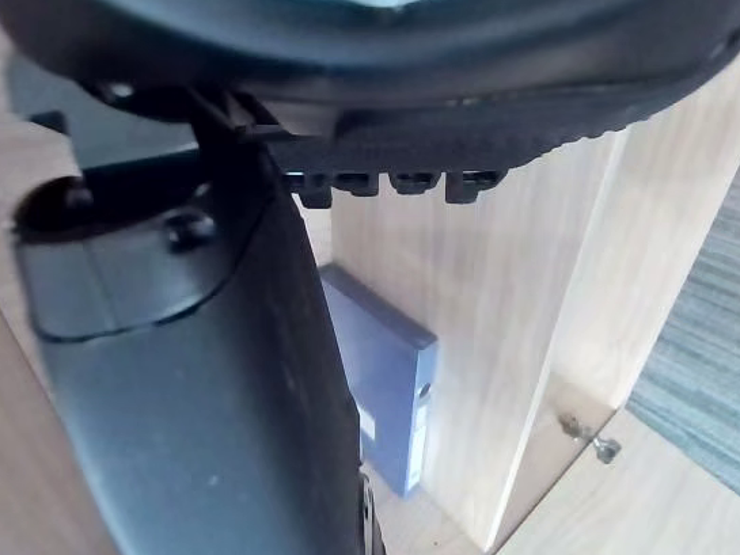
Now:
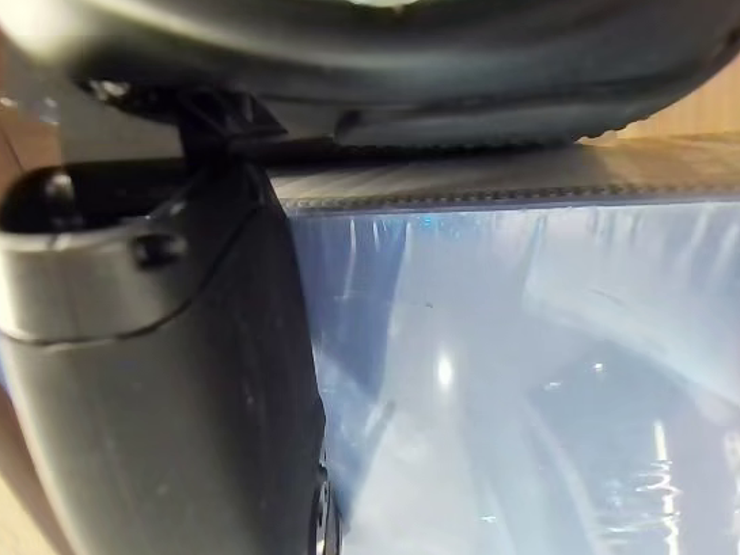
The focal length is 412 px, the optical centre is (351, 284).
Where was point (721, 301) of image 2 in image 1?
out of view
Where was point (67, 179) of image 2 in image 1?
on the gripper
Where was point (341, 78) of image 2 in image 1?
on the gripper
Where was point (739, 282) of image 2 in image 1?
out of view
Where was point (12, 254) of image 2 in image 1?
moved
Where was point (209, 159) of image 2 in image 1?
on the gripper
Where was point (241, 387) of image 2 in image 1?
on the gripper
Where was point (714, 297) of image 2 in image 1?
out of view
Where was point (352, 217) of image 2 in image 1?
moved
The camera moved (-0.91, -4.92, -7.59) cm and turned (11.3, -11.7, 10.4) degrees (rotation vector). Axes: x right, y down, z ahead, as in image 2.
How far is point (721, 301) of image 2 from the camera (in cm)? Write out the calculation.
Match in image 1: out of view, so can't triangulate
Depth ≈ 7.8 cm
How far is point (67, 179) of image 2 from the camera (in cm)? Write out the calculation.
Match in image 1: it moves with the camera, so can't triangulate
Depth ≈ 5.5 cm
